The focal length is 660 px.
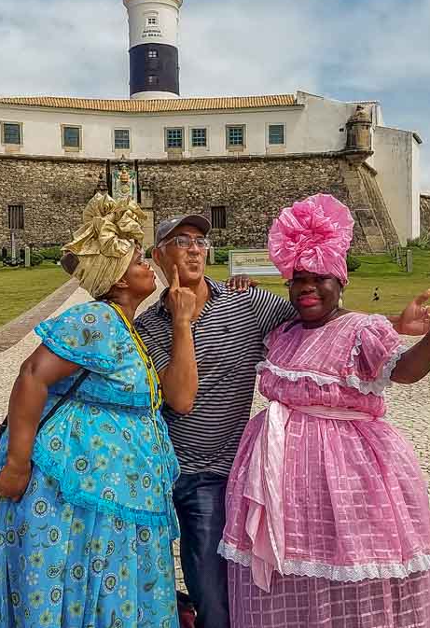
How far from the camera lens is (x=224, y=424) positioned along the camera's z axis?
2.57m

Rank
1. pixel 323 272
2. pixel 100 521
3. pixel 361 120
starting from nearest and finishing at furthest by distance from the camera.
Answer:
pixel 100 521, pixel 323 272, pixel 361 120

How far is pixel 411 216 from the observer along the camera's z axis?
3731cm

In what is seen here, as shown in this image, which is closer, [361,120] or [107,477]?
[107,477]

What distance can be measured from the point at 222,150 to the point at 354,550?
35.5m

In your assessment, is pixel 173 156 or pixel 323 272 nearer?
pixel 323 272

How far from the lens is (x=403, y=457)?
236 centimetres

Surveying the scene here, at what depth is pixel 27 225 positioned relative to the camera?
115 feet

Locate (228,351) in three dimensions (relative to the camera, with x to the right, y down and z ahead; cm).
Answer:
(5, 14, 258)

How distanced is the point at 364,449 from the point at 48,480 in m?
1.07

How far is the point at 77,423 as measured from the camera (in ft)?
7.09

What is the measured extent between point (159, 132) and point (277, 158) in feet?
22.0

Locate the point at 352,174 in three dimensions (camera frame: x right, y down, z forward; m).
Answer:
(7.22, -7.37, 34.93)

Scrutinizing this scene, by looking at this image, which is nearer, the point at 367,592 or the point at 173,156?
the point at 367,592

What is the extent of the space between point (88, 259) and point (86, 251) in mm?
32

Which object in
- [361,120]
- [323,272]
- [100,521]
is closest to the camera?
[100,521]

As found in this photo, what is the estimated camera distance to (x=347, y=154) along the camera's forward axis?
113 feet

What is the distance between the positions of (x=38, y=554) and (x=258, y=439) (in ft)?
2.70

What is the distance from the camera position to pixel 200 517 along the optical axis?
2.45 meters

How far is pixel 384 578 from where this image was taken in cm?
222

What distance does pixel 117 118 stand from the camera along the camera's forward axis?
120ft

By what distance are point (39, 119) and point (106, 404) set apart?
36.2 metres

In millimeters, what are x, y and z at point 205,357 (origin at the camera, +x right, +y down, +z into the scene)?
(-36, 168, 2550)
